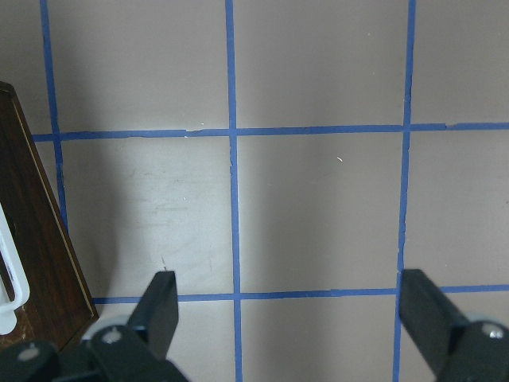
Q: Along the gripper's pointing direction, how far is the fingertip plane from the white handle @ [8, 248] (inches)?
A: Around 7.0 inches.
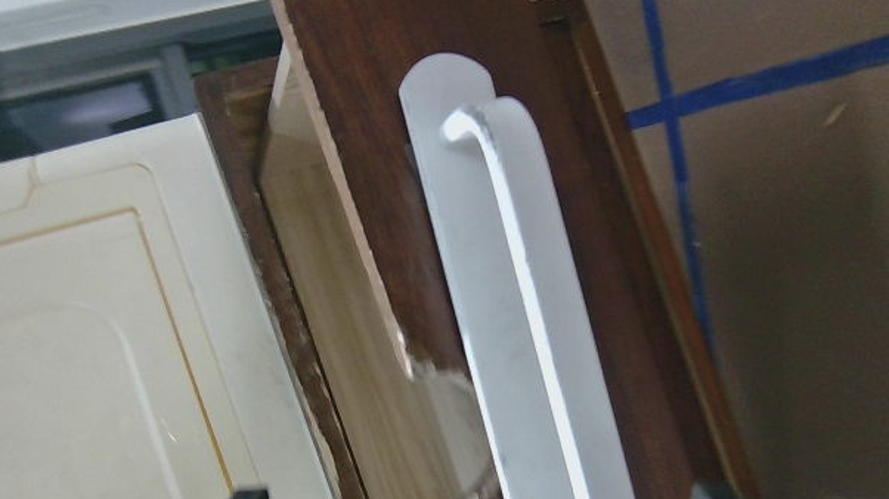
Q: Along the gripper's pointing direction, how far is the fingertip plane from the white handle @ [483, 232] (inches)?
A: Around 0.6 inches.
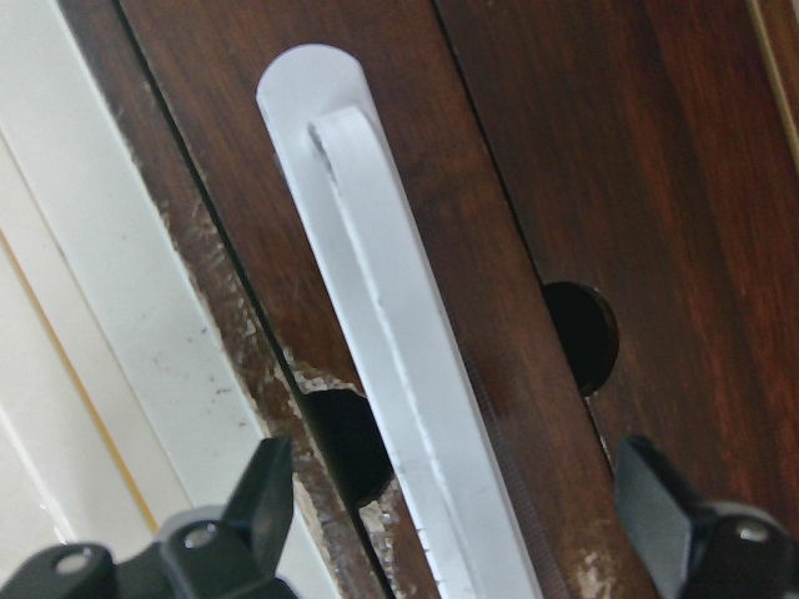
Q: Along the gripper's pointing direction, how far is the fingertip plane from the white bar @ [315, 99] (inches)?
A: Around 0.6 inches.
